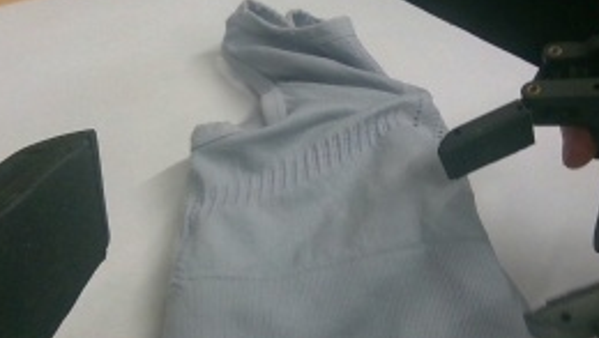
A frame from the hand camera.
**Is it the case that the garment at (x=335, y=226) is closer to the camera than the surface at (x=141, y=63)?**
yes

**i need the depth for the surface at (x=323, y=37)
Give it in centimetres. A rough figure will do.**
34 cm

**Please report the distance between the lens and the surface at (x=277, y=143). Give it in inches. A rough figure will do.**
11 in

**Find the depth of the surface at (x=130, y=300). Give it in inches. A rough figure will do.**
10 in

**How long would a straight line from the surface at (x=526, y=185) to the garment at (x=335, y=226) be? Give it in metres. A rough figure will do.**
0.19 m

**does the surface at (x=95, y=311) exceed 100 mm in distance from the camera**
yes

